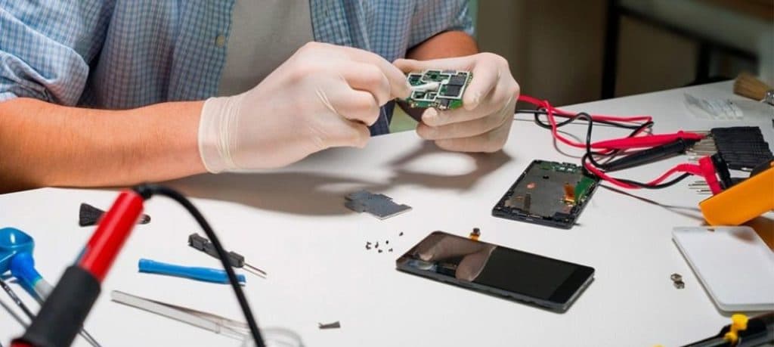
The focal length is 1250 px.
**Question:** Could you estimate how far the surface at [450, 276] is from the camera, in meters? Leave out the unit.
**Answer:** 0.860

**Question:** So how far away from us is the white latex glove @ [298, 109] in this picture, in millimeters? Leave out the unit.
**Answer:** 953

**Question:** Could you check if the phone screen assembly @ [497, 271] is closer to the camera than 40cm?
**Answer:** No

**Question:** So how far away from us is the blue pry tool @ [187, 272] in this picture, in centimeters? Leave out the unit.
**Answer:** 86.3

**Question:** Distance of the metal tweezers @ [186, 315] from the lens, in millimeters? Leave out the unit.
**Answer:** 818

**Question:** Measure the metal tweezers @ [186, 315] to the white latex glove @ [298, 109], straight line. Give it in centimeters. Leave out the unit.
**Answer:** 20.6

